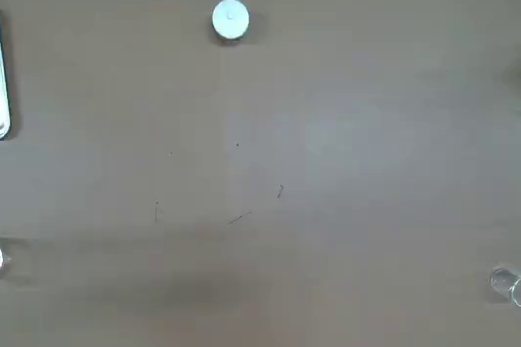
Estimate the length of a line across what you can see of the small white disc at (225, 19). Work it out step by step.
Real span ≈ 5.1 cm
Endpoints: (212, 19), (248, 19)
Span in the image = 248 − 212 = 36 px
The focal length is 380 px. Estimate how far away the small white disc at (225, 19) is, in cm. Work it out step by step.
Distance from the camera = focal length × real span ÷ span in the image = 380 × 5.1 ÷ 36 = 53.8 cm
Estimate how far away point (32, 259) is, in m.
0.61
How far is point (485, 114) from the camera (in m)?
0.58
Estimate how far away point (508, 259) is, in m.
0.60
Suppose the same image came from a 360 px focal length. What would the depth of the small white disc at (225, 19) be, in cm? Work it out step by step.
Distance from the camera = focal length × real span ÷ span in the image = 360 × 5.1 ÷ 36 = 51.0 cm
